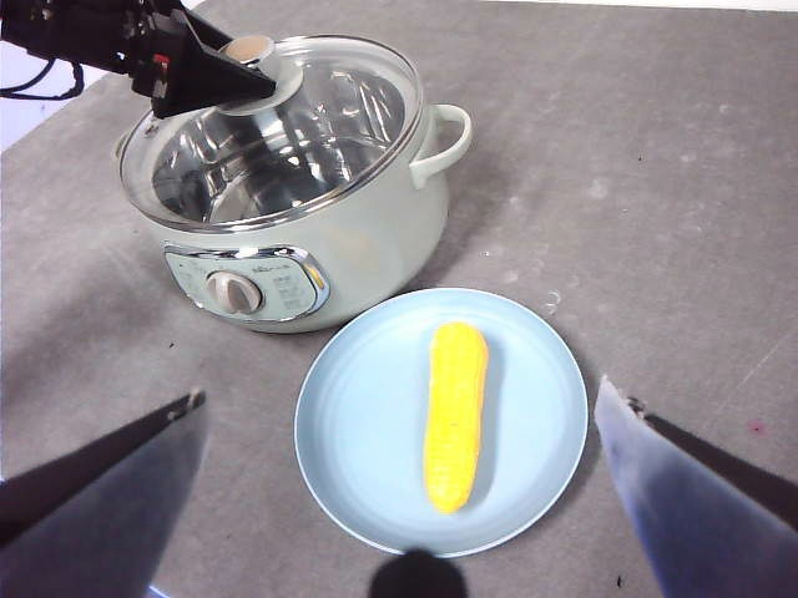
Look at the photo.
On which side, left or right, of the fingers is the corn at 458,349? right
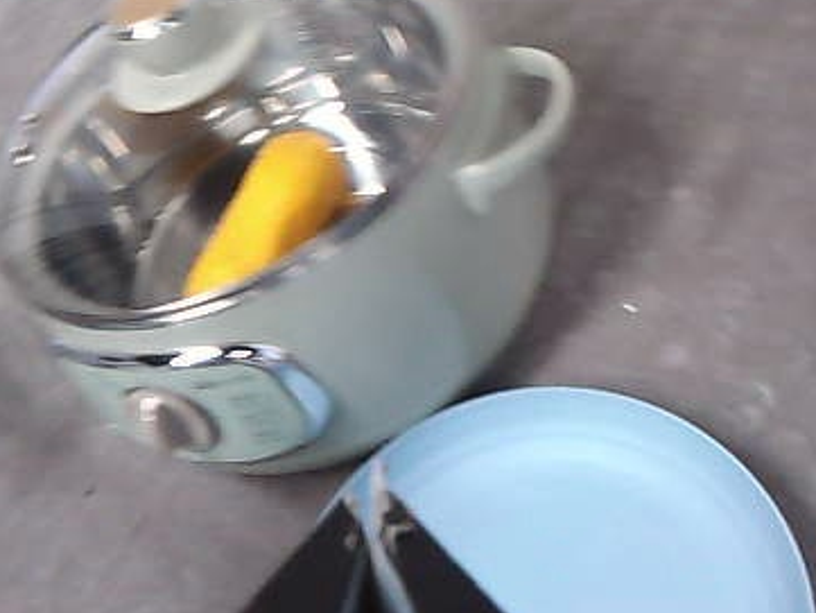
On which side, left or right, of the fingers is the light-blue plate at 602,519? right
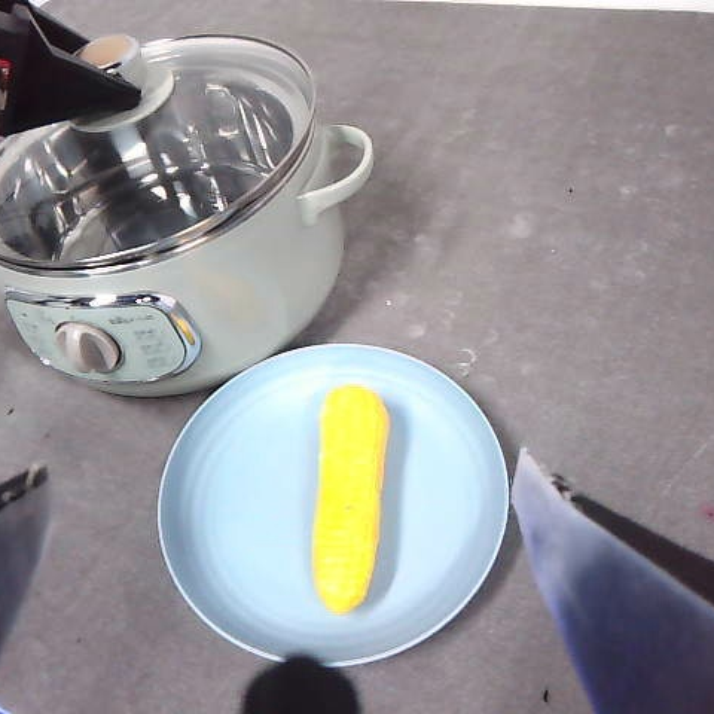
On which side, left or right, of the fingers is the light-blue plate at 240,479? left
